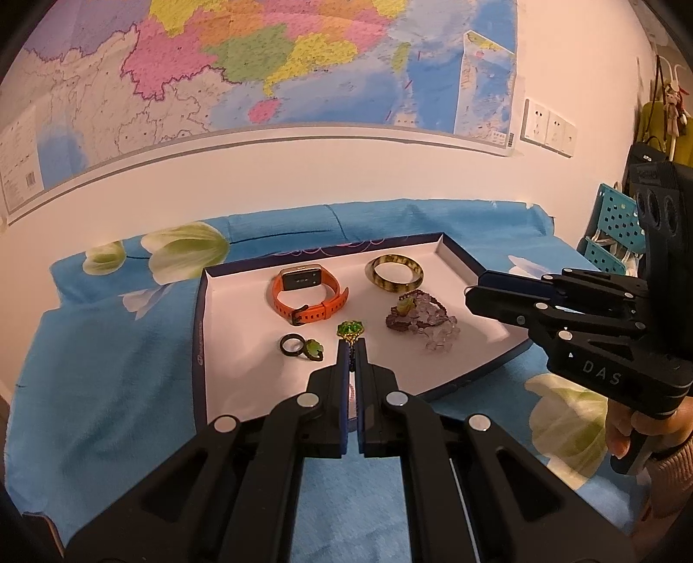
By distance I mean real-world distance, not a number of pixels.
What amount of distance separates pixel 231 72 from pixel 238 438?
12.95 inches

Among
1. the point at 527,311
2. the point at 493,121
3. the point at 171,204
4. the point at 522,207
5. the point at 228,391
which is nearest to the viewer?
the point at 527,311

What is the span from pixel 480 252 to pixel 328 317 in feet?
0.819

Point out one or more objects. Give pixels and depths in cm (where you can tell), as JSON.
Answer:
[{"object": "green stone", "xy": [351, 331], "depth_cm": 12.8}, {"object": "blue perforated basket", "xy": [615, 221]}, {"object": "white-lined tray", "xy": [243, 390], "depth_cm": 17.8}]

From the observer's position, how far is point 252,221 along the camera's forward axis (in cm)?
31.7

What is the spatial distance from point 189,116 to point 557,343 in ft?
1.225

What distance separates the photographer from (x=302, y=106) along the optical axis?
0.868 feet

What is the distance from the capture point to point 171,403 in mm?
156

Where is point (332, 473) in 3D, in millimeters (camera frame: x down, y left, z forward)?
(124, 10, 138)

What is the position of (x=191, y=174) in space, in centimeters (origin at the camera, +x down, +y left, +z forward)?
(-12.7, 19.2, 26.6)

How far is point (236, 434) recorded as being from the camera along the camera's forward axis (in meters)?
0.062

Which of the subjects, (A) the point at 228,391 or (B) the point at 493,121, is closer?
(A) the point at 228,391

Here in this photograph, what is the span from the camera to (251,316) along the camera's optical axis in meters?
0.237

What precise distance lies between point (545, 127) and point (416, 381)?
22.06 inches

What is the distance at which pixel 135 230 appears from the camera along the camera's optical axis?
0.890 feet

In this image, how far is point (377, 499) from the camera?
0.123 m

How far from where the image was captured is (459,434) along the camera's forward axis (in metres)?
0.067

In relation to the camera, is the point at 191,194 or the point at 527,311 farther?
the point at 191,194
